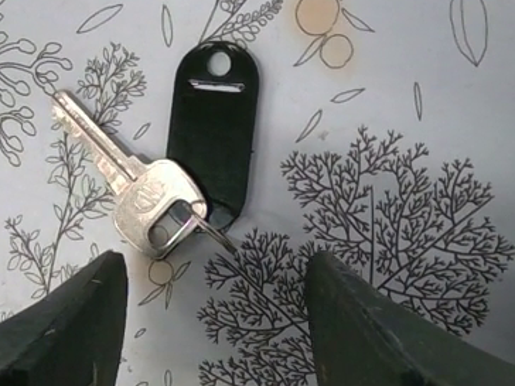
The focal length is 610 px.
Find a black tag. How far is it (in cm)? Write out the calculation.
Location: (214, 103)
Endpoints: (205, 195), (220, 42)
Span in pixels = sqrt((220 - 205)^2 + (195 - 42)^2) = 154 px
Real span ≈ 3.9 cm
Depth = focal length * real span / span in pixels = 610 * 3.9 / 154 = 15.4 cm
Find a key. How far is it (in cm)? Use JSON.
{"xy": [152, 185], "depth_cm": 15.8}
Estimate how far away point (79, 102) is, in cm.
16.3
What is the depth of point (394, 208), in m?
0.15
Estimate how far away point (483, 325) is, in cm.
14.7
